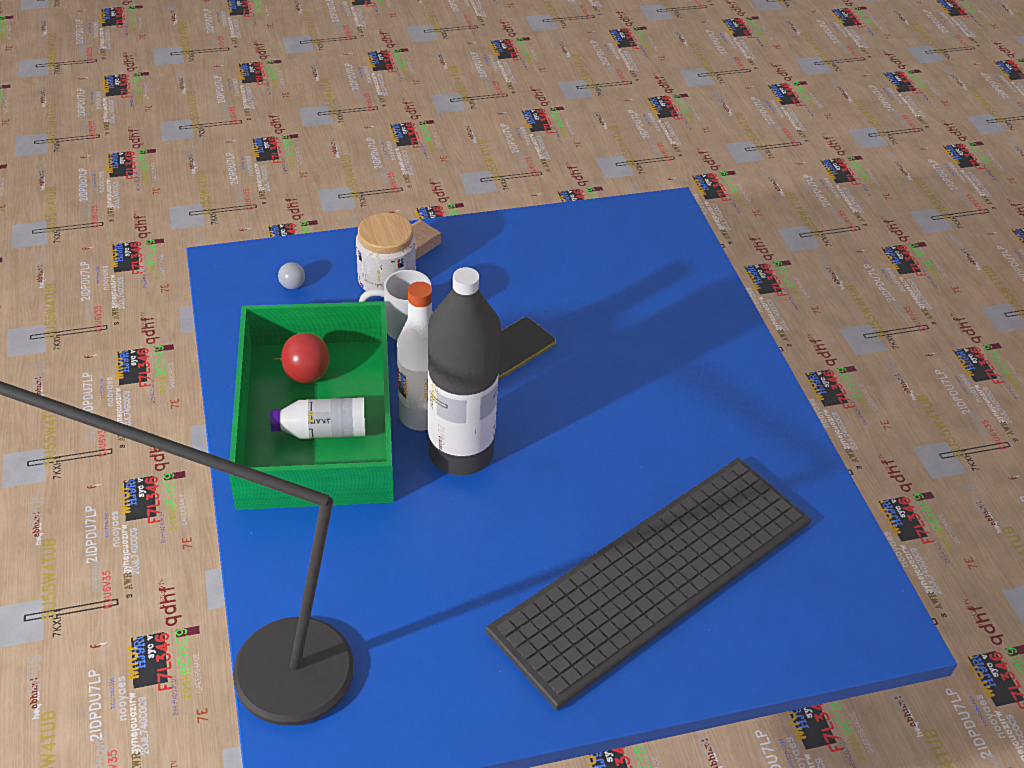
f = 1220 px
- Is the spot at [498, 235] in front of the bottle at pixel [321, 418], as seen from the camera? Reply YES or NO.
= NO
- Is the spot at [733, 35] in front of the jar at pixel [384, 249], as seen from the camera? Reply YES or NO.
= NO
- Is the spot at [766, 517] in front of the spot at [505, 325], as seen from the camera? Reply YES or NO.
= YES
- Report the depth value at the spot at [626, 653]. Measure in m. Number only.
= 1.41
